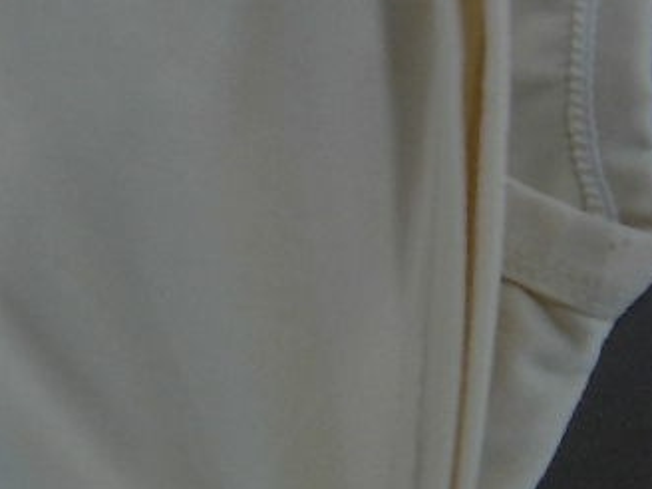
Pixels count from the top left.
1. If you stretched a string from the point at [458, 334] straight to the point at [243, 442], how long would it be?
0.046 meters
2. Camera distance of the point at [301, 207]?
0.183 meters
3. So how far away from us is the point at [243, 442] in this picture?
0.175 meters
4. Estimate the distance between the camera and the point at [303, 332].
0.178 meters
